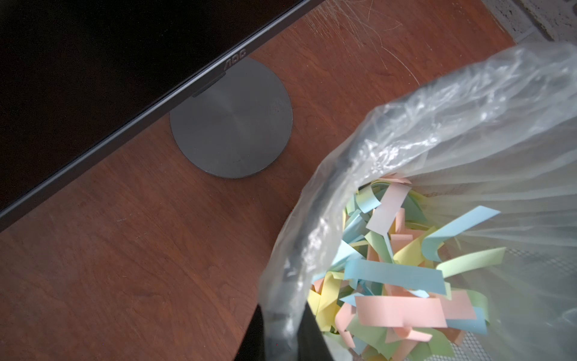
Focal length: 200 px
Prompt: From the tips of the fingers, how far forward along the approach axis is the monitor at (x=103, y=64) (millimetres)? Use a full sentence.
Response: For the fingertips to be even with the monitor at (x=103, y=64), the arm must advance 75 mm.

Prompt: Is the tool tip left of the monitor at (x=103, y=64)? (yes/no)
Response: No

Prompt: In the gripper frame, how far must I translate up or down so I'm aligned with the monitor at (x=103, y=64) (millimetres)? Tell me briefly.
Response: You'd move 93 mm up.

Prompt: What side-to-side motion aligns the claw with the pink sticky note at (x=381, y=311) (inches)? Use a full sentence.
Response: The lateral move that lines the hand up with the pink sticky note at (x=381, y=311) is 2.9 in right.

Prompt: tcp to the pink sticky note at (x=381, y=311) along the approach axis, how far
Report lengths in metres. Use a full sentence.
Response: Depth-wise, along the approach, the pink sticky note at (x=381, y=311) lies in front of the fingers by 0.033 m.

